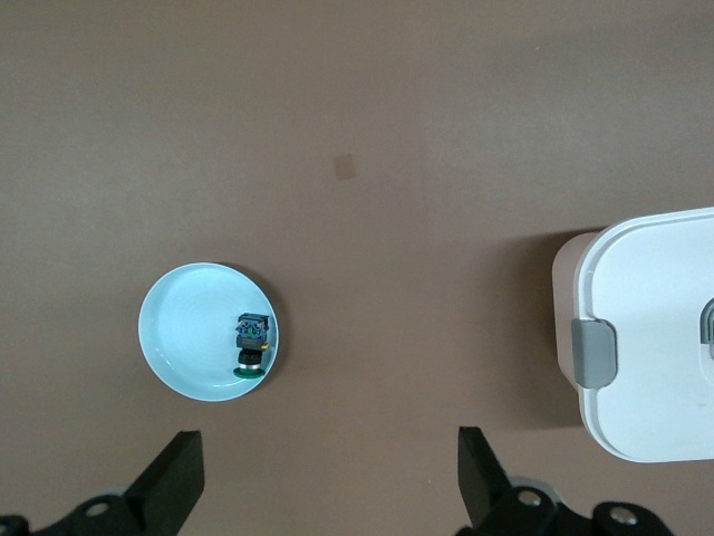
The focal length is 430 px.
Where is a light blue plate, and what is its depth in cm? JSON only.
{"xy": [192, 307], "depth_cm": 57.0}
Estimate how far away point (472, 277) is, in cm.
54.5
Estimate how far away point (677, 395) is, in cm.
39.7
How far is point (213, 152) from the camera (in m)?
0.54
